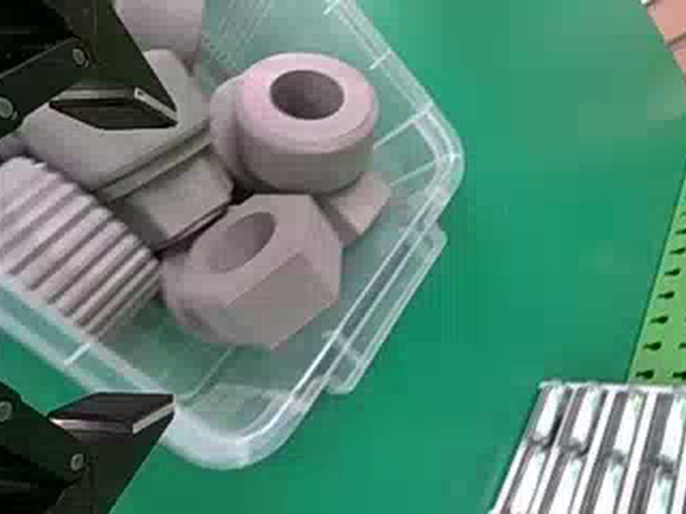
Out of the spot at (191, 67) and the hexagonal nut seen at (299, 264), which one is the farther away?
spot at (191, 67)
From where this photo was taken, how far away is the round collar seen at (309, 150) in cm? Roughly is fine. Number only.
29
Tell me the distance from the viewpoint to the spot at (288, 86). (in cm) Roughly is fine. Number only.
34
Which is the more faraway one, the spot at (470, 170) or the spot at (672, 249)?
spot at (672, 249)
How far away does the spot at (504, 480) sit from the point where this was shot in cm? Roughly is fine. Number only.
48
